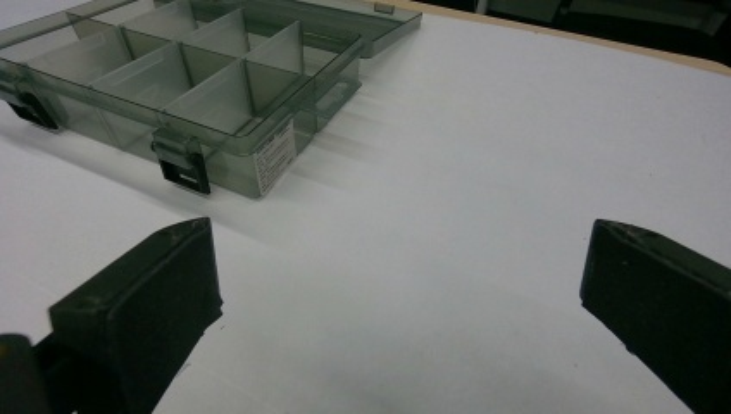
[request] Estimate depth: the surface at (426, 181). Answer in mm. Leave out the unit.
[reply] 210
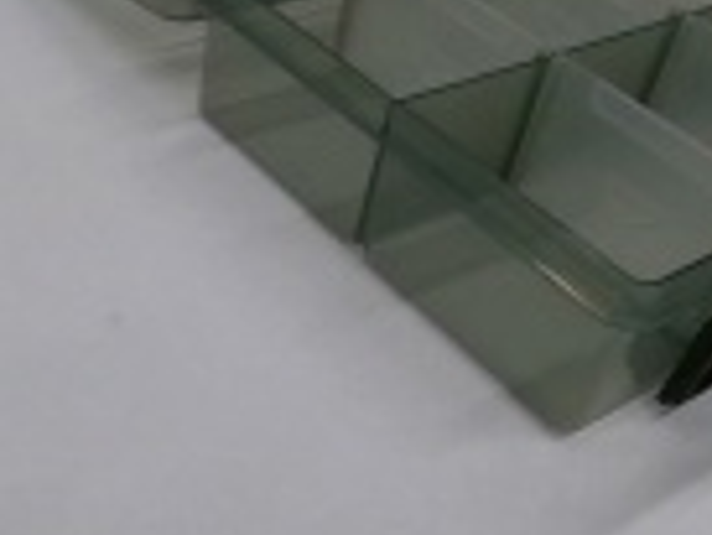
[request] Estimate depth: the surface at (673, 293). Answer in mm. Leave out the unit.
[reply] 207
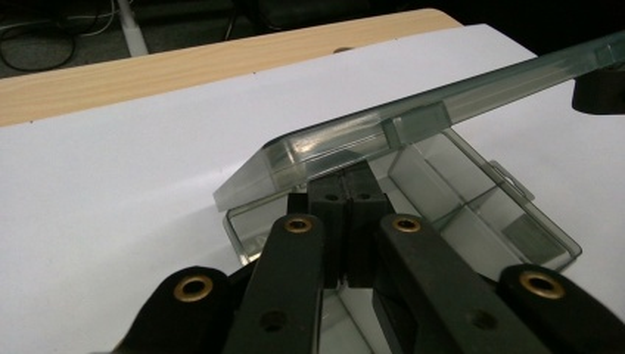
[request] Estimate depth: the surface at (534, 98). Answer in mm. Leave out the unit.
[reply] 390
